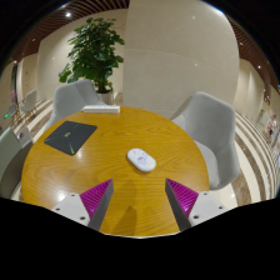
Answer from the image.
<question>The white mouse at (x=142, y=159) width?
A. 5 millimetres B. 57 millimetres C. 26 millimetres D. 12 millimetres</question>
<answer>B. 57 millimetres</answer>
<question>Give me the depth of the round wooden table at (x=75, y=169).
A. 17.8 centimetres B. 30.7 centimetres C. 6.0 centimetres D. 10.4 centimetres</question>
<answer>B. 30.7 centimetres</answer>
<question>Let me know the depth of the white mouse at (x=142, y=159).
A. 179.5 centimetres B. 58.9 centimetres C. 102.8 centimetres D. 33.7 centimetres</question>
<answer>D. 33.7 centimetres</answer>
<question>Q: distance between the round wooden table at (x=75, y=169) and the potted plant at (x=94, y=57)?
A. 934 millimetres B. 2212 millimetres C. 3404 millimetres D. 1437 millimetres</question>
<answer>D. 1437 millimetres</answer>
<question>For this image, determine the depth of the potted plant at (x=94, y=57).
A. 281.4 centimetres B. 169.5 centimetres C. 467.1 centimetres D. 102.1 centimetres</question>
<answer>D. 102.1 centimetres</answer>
